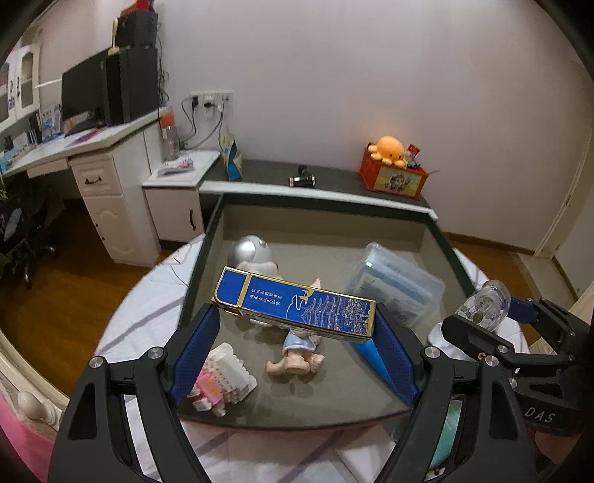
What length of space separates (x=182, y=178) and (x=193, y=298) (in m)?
0.945

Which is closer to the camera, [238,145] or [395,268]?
[395,268]

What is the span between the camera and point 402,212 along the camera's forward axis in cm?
28.2

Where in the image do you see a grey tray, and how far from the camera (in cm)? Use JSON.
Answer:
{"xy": [323, 219], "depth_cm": 28.5}

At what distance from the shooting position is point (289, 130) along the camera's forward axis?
43.46 inches

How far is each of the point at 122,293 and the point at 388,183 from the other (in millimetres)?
1490

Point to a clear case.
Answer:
(397, 286)

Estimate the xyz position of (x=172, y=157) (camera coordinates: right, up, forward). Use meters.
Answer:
(-0.640, 0.469, 1.053)

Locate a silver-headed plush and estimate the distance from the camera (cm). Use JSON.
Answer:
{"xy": [252, 252], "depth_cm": 20.3}

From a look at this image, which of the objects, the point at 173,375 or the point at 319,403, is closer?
the point at 173,375

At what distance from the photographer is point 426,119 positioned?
3.272 ft

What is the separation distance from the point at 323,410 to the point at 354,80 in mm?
1255

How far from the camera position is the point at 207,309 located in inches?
3.94

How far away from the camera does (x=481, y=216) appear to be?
4.623 feet

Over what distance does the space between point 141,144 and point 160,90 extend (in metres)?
0.373

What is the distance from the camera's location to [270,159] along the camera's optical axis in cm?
122.0

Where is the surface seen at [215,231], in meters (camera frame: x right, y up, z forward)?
(-0.080, 0.014, 0.234)

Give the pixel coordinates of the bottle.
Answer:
[486,297]

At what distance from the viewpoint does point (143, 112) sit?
2.615 feet

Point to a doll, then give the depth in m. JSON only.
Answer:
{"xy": [297, 353], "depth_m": 0.155}

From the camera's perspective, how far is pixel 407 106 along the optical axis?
38.08 inches

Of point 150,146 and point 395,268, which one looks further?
point 150,146
